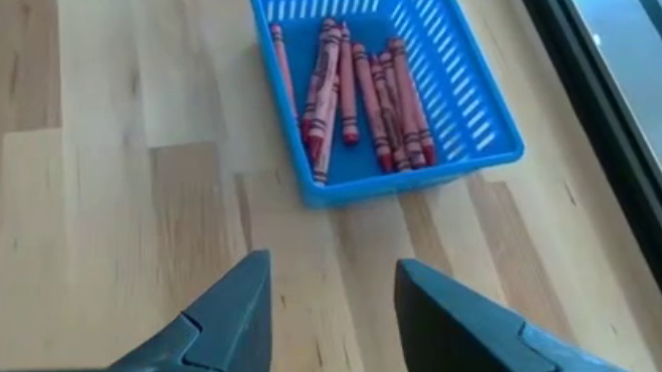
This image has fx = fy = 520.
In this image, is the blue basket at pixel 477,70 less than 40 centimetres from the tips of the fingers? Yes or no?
yes

